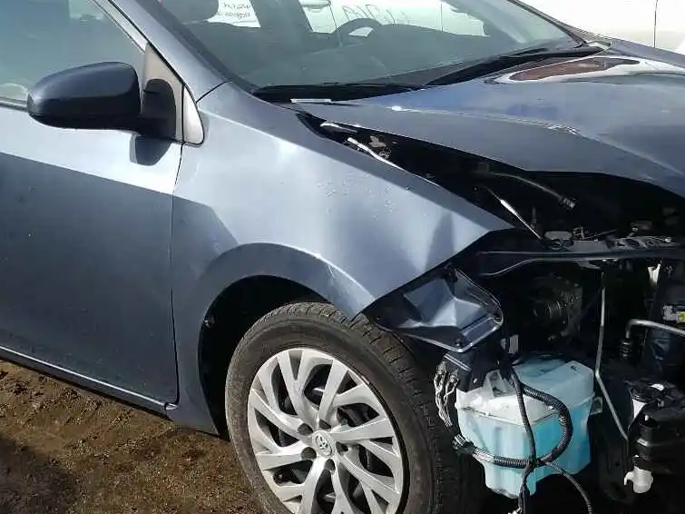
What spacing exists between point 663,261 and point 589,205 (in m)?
0.25

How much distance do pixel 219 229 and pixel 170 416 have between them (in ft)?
2.29

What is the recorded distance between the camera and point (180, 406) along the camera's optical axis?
3.45 m

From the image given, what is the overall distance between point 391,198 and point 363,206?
75 mm

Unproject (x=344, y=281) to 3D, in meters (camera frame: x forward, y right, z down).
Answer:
(2.84, 0.00, 0.06)

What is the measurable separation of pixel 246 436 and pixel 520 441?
86cm

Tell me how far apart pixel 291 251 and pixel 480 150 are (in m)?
0.54

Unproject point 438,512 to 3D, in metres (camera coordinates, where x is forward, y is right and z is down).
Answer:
(2.90, 0.24, 0.63)

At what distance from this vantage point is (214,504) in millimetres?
3628

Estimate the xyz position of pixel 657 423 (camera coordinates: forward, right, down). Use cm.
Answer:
(272, 73, 39)

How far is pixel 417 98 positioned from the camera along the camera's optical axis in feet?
10.8

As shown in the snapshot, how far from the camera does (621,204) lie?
3.05 m

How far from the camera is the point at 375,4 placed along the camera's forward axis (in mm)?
4060

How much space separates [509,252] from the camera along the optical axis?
111 inches

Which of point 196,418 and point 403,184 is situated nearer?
point 403,184

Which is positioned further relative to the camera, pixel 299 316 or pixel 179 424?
pixel 179 424

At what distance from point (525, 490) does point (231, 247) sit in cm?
99

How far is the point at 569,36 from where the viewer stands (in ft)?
14.0

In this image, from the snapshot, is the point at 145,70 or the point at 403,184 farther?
the point at 145,70

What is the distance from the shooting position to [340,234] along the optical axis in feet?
9.45

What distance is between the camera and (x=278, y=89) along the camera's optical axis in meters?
3.32
